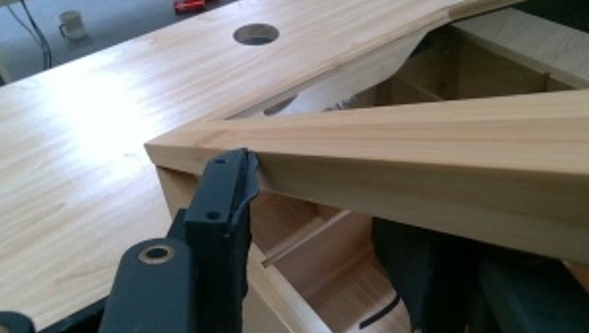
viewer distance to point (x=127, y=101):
37.2cm.
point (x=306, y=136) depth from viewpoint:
10.5cm.
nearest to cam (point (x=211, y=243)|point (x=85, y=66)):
Point (x=211, y=243).
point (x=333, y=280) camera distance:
22.1cm.
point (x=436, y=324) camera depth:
7.9cm.
